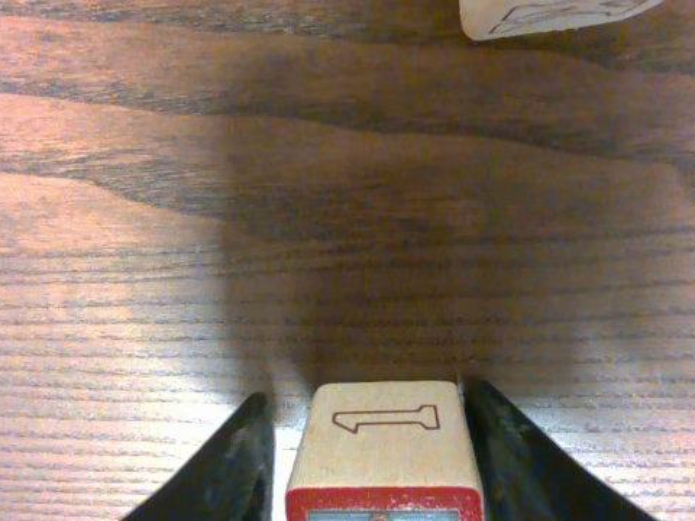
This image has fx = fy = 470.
[request] What distance separates point (367,175) from the camera in cm?
[reply] 8.6 centimeters
[request] Please report the distance between the lens and point (398,96). Give it in cm.
[reply] 8.2 centimeters
[request] How far does the camera sit from point (642,170) in cm?
[reply] 8.0 centimeters
[request] In this picture, how far from the camera is point (10,96) in cm?
[reply] 8.9 centimeters
[request] Guess how far point (187,227) is from the lens. Give it in cm.
[reply] 9.2 centimeters
[request] Does the gap between the lens and point (610,450) exceed 7 centimeters? Reply YES or NO.
[reply] YES
[request] Camera-to-point (139,277) range in cm?
[reply] 9.6 centimeters
[request] how far is point (139,277) from point (610,450) in real life
Give it in cm.
[reply] 10.3 centimeters
